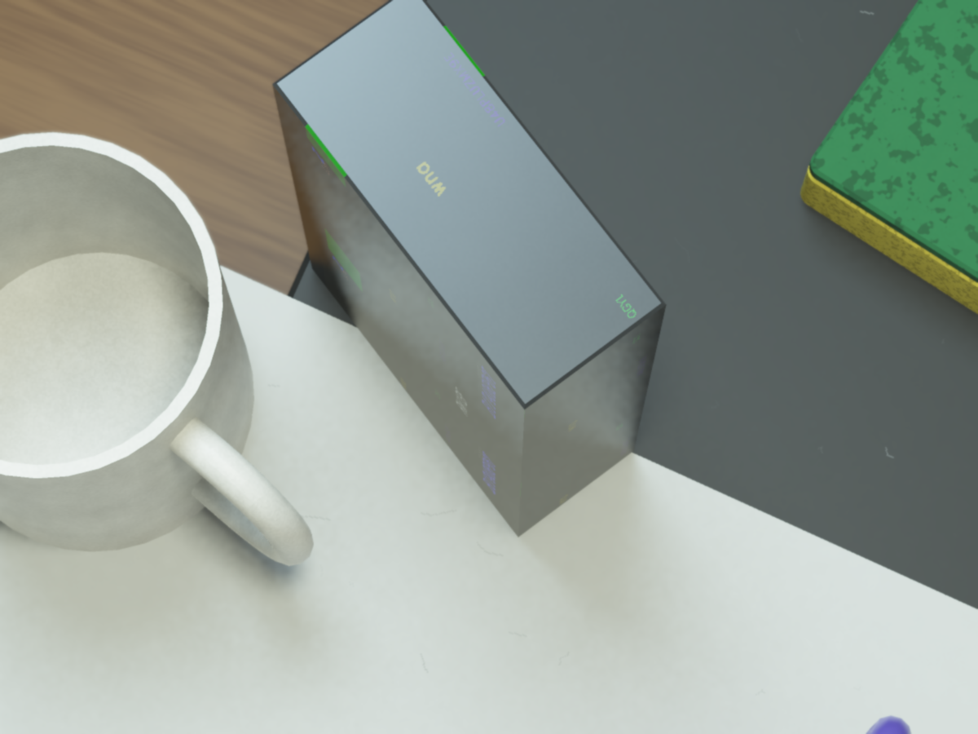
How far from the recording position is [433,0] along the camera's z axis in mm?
867

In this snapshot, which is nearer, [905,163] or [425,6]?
[425,6]

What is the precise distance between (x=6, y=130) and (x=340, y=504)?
731 mm

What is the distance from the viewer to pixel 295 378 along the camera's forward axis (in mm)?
844

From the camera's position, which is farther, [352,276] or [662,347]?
[662,347]

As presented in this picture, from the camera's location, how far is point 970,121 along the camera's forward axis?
0.83 m

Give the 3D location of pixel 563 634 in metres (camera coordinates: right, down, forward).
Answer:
(0.019, 0.069, 0.830)

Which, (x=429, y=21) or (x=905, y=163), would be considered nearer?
(x=429, y=21)

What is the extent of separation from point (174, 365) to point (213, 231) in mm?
681

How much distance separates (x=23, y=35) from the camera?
5.046ft

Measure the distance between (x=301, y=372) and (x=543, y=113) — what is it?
3.74 inches

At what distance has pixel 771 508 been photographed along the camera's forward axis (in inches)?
32.95

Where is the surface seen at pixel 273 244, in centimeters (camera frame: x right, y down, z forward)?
(-10.1, -5.8, 151.5)

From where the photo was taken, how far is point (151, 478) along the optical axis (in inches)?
30.30

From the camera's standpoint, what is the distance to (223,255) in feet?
4.97

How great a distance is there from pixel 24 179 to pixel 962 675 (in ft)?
0.88

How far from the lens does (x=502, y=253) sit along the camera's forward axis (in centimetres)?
68.5
